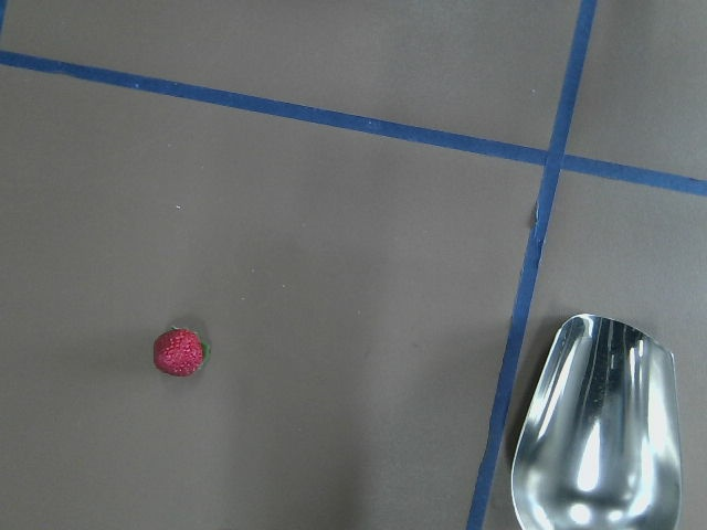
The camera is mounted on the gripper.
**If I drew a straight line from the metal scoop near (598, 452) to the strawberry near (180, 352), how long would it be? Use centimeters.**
about 26.8 centimeters

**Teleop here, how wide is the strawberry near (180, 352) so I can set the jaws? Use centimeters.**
about 3.7 centimeters

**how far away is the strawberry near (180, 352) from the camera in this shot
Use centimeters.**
about 32.6 centimeters

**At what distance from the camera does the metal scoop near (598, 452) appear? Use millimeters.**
about 315 millimeters

